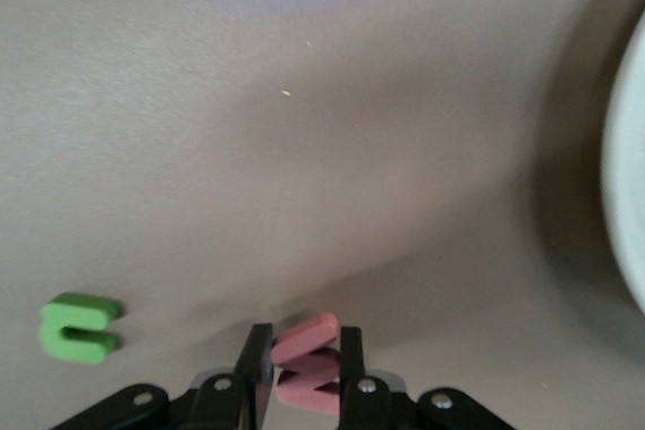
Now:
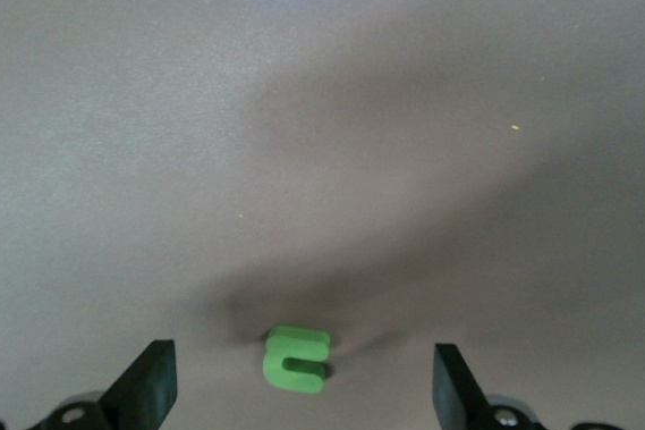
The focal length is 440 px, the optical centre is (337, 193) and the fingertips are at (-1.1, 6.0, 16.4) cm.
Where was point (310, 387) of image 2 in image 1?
[90, 358]
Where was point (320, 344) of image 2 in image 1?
[99, 313]
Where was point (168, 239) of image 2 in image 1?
out of view
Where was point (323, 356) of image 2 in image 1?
[101, 326]
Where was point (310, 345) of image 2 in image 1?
[88, 314]
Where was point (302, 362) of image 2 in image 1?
[84, 332]
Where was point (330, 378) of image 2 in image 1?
[119, 350]
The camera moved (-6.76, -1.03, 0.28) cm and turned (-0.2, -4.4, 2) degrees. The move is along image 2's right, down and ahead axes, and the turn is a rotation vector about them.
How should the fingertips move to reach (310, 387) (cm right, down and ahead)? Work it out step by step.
In image 1: (90, 358)
Lens distortion: small
With the camera's turn undone = (90, 358) rotated by (0.2, 4.4, -2) degrees = (139, 358)
Parallax in x = 139 - 310 = -171 px
Pixels from centre = 139 - 337 = -198 px
Depth = (focal length * move right - pixels from centre * move ahead) / parallax = (440 * (-6.76) - (-198) * 0.28) / (-171) = (-2974.4 - (-55.44)) / (-171) = -2918.96 / (-171) = 17.1 cm
Right of the camera = (x - centre x) * depth / focal length = (310 - 337) * 17.1 / 440 = -1.0 cm
Down from the camera = (y - centre y) * depth / focal length = (387 - 193) * 17.1 / 440 = 7.5 cm
Offset = (right, down, depth) - fingertips = (-1.0, 7.5, 17.1) - (-1.1, 6.0, 16.4) = (0.1, 1.5, 0.7) cm
Between the fingers? maybe
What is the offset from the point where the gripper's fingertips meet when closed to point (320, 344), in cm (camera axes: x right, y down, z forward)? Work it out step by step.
In image 1: (99, 313)
Lens distortion: small
With the camera's turn undone = (99, 313) rotated by (0.2, 4.4, -2) degrees = (145, 314)
Parallax in x = 145 - 320 = -175 px
Pixels from centre = 145 - 337 = -192 px
Depth = (focal length * move right - pixels from centre * move ahead) / parallax = (440 * (-6.76) - (-192) * 0.28) / (-175) = (-2974.4 - (-53.76)) / (-175) = -2920.64 / (-175) = 16.7 cm
Right of the camera = (x - centre x) * depth / focal length = (320 - 337) * 16.7 / 440 = -0.6 cm
Down from the camera = (y - centre y) * depth / focal length = (344 - 193) * 16.7 / 440 = 5.7 cm
Offset = (right, down, depth) - fingertips = (-0.6, 5.7, 16.7) - (-1.1, 6.0, 16.4) = (0.5, -0.3, 0.3) cm
Between the fingers? yes
